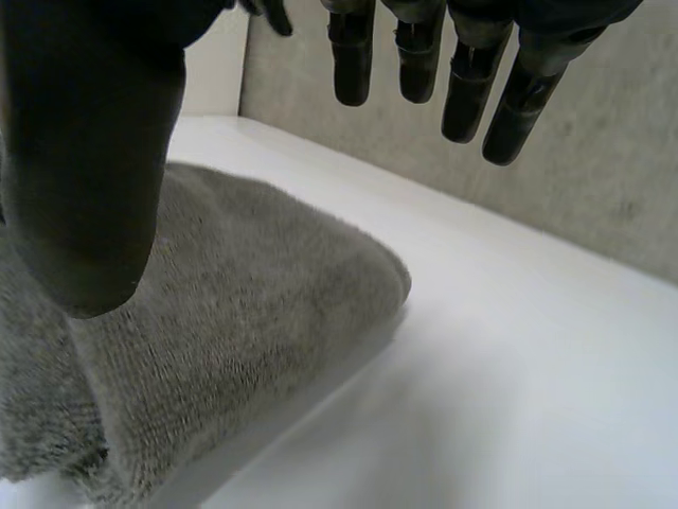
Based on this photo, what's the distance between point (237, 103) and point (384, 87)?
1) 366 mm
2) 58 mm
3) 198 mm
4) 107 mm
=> 1) 366 mm
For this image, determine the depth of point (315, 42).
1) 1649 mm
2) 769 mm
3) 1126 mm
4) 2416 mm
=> 2) 769 mm
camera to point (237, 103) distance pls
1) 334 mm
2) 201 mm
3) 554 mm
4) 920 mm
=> 4) 920 mm
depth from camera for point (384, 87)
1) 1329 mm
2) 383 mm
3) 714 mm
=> 3) 714 mm
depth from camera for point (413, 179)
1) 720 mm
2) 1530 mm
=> 1) 720 mm
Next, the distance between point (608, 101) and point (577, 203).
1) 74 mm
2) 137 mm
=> 2) 137 mm
